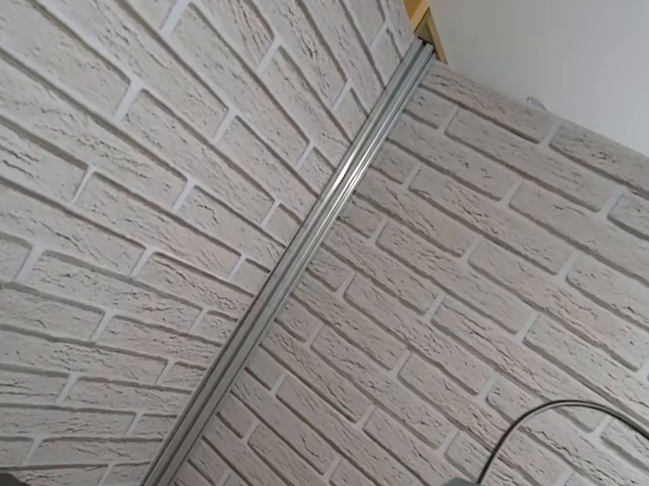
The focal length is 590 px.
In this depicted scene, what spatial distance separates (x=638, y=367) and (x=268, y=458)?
549 mm

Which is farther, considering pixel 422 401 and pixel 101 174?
pixel 422 401

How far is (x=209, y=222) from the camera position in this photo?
78.8cm

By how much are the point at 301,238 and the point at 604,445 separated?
1.709 ft

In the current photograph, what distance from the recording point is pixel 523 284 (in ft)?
2.720

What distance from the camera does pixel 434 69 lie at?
0.973 metres

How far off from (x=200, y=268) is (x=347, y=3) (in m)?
0.372

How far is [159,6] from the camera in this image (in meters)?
0.591

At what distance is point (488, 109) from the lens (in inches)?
36.16

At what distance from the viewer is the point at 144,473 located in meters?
0.953

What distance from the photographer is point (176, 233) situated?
749 mm

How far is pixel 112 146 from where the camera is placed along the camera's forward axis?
61.8 cm

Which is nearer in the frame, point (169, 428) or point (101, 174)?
point (101, 174)

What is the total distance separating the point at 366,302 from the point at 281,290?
0.144m

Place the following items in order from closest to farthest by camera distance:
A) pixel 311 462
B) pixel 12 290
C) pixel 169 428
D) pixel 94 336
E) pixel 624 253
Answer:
pixel 12 290
pixel 94 336
pixel 624 253
pixel 311 462
pixel 169 428

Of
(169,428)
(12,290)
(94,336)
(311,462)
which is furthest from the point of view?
(169,428)

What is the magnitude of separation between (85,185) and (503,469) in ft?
2.038

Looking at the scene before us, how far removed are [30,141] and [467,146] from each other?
1.981ft

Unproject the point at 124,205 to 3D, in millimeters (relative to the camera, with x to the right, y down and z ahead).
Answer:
(-223, -33, 665)

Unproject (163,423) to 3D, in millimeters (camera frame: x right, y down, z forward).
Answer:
(-268, 284, 935)

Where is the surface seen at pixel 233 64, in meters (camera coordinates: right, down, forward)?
(-0.103, -0.179, 0.697)

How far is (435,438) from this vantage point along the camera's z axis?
0.821 metres

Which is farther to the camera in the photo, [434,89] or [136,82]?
[434,89]
